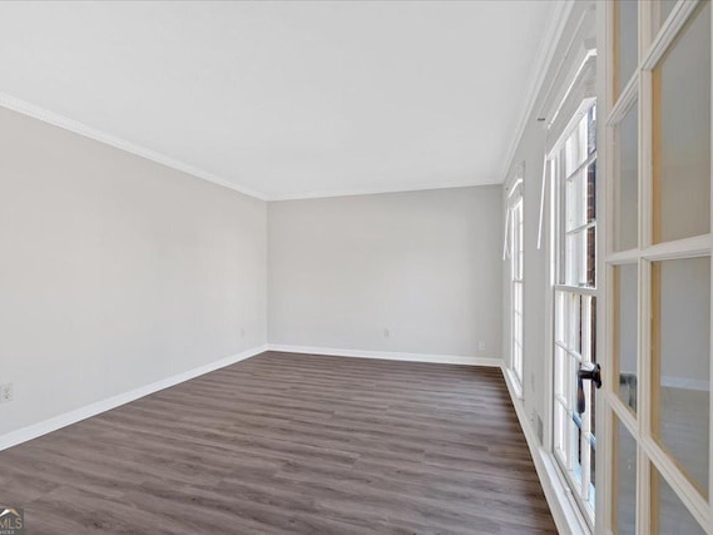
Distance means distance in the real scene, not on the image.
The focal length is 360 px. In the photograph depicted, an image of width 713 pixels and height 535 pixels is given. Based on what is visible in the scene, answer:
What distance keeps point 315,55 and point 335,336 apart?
165 inches

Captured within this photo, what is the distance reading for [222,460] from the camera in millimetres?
2433

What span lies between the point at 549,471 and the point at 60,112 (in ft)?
13.8

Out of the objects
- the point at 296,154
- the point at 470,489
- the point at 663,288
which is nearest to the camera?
the point at 663,288

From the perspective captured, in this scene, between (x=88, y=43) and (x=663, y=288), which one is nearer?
(x=663, y=288)

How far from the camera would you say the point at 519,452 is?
2564 millimetres

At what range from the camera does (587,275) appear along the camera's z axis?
1731 mm

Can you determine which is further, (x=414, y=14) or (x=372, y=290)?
(x=372, y=290)

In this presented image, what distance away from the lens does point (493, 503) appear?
6.64 ft

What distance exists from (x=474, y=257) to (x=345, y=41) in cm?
364

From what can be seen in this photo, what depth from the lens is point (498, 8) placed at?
176 cm

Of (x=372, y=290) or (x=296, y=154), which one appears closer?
(x=296, y=154)

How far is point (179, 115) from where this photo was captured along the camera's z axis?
2.88 meters

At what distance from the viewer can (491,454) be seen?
2.55m

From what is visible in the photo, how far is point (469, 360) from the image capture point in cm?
501

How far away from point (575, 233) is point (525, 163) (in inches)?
48.6

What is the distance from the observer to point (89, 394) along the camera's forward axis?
10.3 ft

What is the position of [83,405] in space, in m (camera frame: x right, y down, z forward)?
(-2.39, 1.20, 3.08)

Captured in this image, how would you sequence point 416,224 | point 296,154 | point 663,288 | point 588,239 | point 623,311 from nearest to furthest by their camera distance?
point 663,288 → point 623,311 → point 588,239 → point 296,154 → point 416,224

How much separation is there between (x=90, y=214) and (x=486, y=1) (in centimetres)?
339

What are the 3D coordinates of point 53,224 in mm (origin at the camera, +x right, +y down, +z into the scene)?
(-2463, -345, 2852)

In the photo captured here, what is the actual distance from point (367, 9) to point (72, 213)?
2.88 metres

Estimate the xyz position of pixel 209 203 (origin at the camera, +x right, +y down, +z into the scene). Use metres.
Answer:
(-1.91, -0.83, 4.63)
